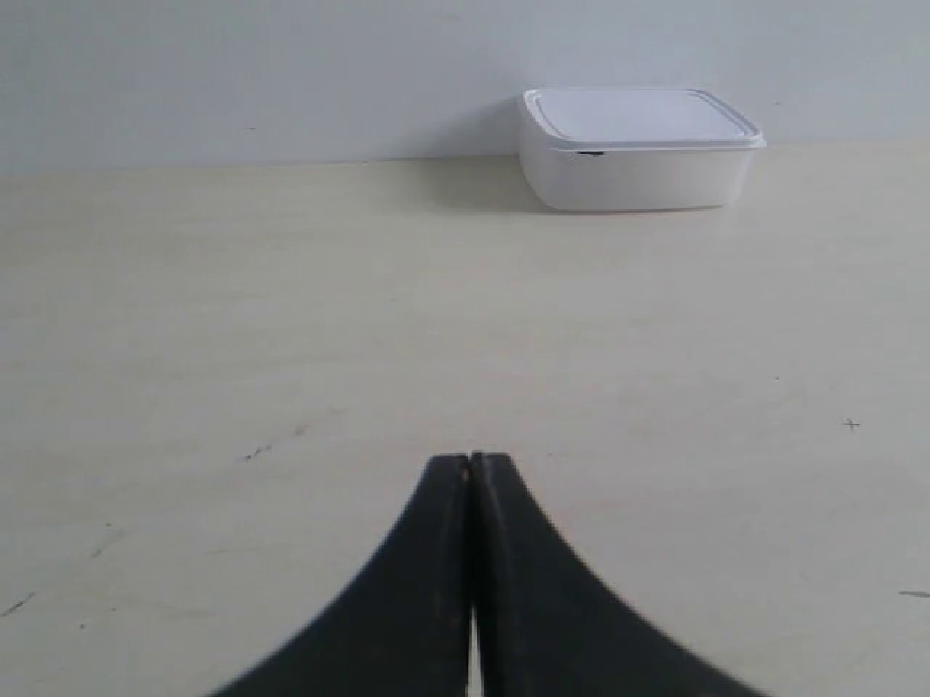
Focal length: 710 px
The true length of the white rectangular plastic container near (634,148), not its pixel size, is 0.190 m.
